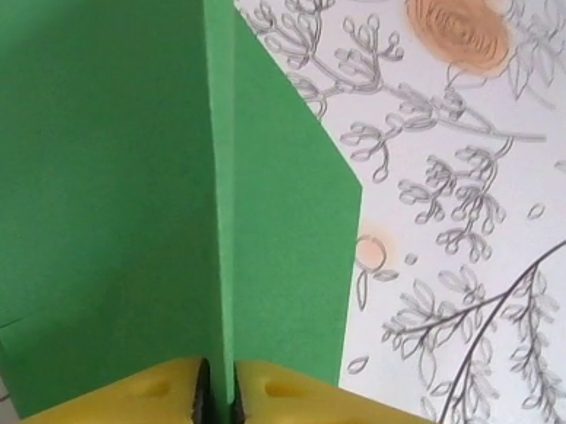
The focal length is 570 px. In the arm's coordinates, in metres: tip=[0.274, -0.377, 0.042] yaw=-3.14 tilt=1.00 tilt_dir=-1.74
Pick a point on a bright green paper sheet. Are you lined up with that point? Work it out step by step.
Bright green paper sheet: at (140, 201)
Going straight down, the gripper lands at: (188, 406)
Error right in the image ≈ -0.013 m
Error up in the image ≈ 0.042 m
Image right, in the arm's axes = (cos(yaw), sin(yaw)) = (cos(-3.14), sin(-3.14)) = (-1.000, -0.002)
Image up, in the arm's axes = (-sin(yaw), cos(yaw)) = (0.002, -1.000)
Move = error right × image right + error up × image up = -0.013 × (-1.000, -0.002) + 0.042 × (0.002, -1.000) = (0.013, -0.042) m
Target = tip + move = (0.274, -0.377) + (0.013, -0.042) = (0.287, -0.419) m
Distance to move = √(0.013² + (-0.042)²) = 0.044 m
Lined up (within 0.02 m)? 0.044 ≥ 0.02, so no
